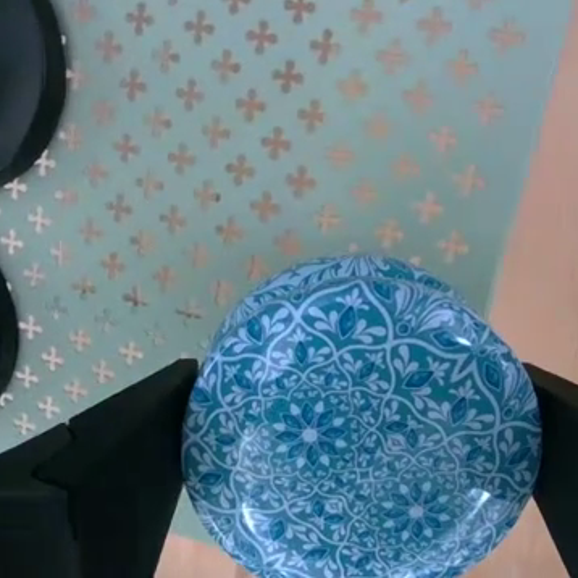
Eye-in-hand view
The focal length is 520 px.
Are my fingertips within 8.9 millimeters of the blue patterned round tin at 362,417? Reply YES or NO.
NO.
